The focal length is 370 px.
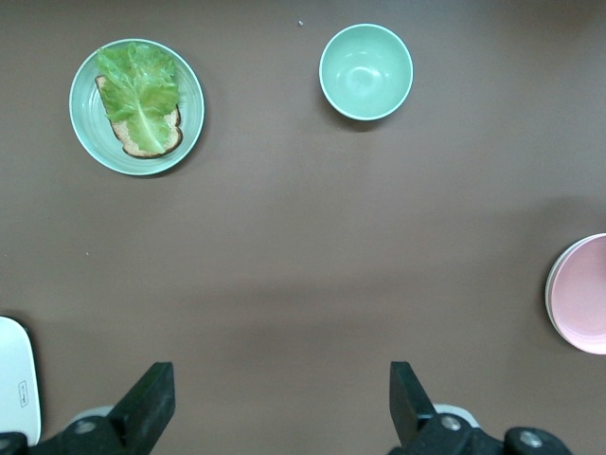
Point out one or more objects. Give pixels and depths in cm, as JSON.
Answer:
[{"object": "pink plate", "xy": [583, 294], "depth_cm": 59.2}]

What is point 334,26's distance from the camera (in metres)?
0.56

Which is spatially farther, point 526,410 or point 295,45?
point 526,410

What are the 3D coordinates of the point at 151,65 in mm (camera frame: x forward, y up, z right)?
(537, 244, -229)

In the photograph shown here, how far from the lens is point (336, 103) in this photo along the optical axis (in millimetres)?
551

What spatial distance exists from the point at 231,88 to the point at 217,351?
16.56 inches

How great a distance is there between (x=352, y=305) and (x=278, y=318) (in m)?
0.12

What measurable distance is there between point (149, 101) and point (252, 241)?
25.8 centimetres

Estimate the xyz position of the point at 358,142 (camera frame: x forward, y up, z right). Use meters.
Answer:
(0.580, 0.140, 0.083)

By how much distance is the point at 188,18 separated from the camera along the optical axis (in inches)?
22.01

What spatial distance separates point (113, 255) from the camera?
58.5 cm

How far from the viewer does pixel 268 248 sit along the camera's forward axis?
0.59 m

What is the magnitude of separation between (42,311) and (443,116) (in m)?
0.72

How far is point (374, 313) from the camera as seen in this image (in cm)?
60.2

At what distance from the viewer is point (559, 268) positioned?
571 mm

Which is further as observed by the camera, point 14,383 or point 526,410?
point 526,410

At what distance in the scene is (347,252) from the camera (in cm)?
59.3
